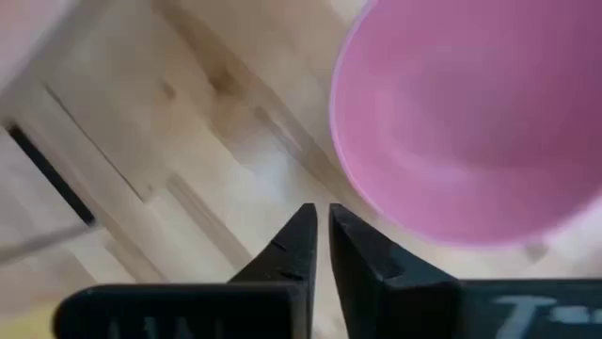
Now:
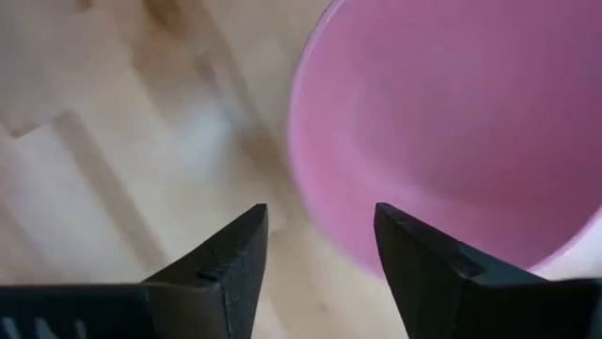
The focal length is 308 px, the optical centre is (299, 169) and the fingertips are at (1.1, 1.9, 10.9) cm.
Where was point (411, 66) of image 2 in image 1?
[427, 64]
